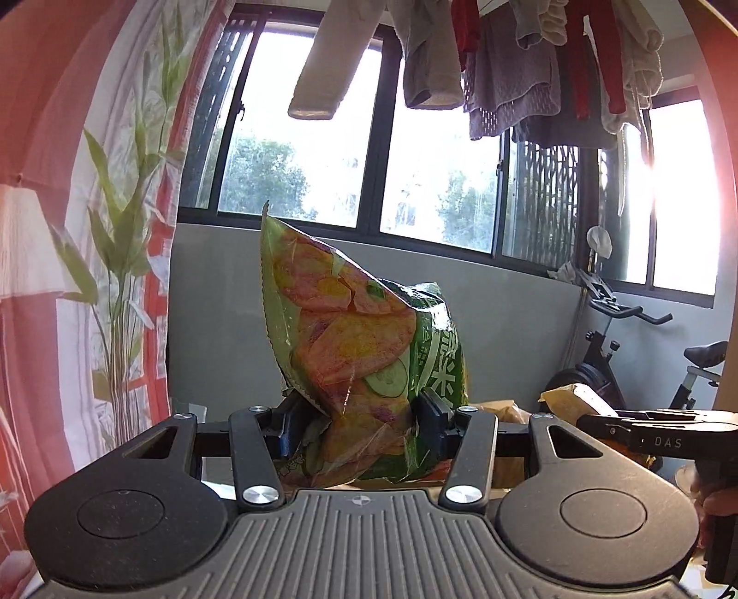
<question>For the log: distance between the spot at pixel (289, 244) and the spot at pixel (478, 309)? [meters]</question>
<answer>1.64</answer>
<question>Please tell me whether the spot at pixel (588, 542) or the spot at pixel (452, 277) is farther from the camera.</question>
<answer>spot at pixel (452, 277)</answer>
<question>For the spot at pixel (518, 183) and the spot at pixel (217, 190), whose distance to the camera is larger?</question>
<answer>spot at pixel (518, 183)</answer>
